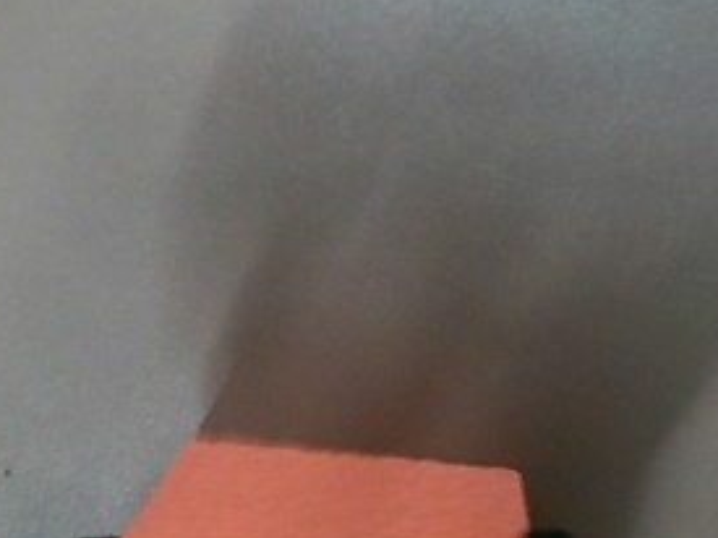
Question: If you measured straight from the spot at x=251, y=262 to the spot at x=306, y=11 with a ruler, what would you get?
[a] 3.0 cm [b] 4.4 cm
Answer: [b]

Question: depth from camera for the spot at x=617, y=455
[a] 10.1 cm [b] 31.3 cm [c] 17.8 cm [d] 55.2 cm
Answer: [c]

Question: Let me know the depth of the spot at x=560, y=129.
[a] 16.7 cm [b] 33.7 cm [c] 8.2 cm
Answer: [a]

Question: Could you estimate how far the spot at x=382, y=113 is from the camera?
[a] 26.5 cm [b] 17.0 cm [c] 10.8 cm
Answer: [b]

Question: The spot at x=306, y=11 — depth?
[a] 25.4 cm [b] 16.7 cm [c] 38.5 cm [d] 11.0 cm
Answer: [b]

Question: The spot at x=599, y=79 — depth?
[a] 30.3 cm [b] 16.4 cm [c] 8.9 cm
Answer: [b]

